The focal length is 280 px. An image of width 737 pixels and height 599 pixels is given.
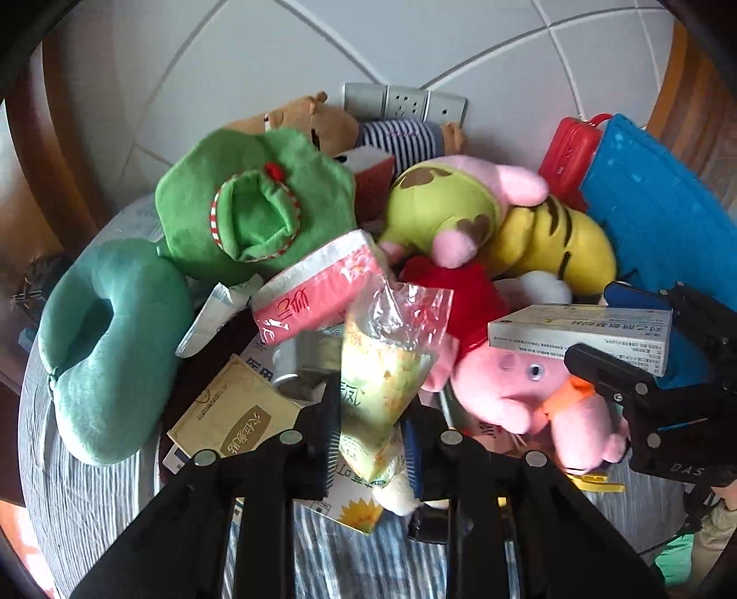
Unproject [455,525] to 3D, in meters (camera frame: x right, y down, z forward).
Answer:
(0.019, 0.046, 0.046)

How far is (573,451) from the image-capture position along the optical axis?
0.193 meters

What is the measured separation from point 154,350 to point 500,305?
30.3cm

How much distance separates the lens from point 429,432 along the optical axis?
0.083 metres

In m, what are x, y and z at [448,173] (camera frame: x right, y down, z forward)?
(0.085, -0.144, 0.263)

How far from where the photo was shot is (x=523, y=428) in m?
0.190

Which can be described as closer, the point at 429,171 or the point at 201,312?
the point at 201,312

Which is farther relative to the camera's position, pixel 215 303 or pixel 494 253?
pixel 494 253

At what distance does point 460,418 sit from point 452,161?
27.0cm

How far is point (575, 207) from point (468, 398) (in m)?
0.524

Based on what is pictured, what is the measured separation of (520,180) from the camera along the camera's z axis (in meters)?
0.254

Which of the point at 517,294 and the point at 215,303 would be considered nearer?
the point at 215,303

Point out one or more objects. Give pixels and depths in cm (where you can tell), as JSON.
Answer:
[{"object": "tissue pack", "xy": [385, 369], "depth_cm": 8.8}, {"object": "shiny pink film-wrapped packet", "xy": [318, 295]}]

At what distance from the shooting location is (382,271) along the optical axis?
0.208 metres

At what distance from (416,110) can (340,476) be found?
61.0cm

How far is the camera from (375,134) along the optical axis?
399 millimetres

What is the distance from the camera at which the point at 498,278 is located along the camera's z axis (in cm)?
31.4

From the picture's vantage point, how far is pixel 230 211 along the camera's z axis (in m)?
0.226
